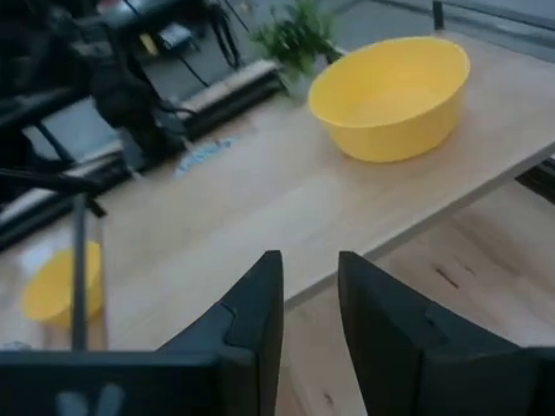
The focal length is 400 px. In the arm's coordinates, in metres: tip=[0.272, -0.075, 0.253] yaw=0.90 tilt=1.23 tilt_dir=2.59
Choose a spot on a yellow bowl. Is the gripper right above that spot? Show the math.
Yellow bowl: pixel (384, 94)
Where the gripper would land: below the picture
Error right in the picture ~ 0.059 m
Error up in the picture ~ 0.262 m
Picture right, in the arm's axes = (cos(yaw), sin(yaw)) = (cos(0.90), sin(0.90)) = (0.622, 0.783)
Picture up, in the arm's axes = (-sin(yaw), cos(yaw)) = (-0.783, 0.622)
Move = error right * picture right + error up * picture up = 0.059 * (0.622, 0.783) + 0.262 * (-0.783, 0.622) = (-0.168, 0.209) m
Target = tip + move = (0.272, -0.075) + (-0.168, 0.209) = (0.104, 0.134) m
Length of the move = sqrt((-0.168)**2 + 0.209**2) = 0.268 m
Lined up (within 0.02 m)? 0.268 >= 0.02, so no
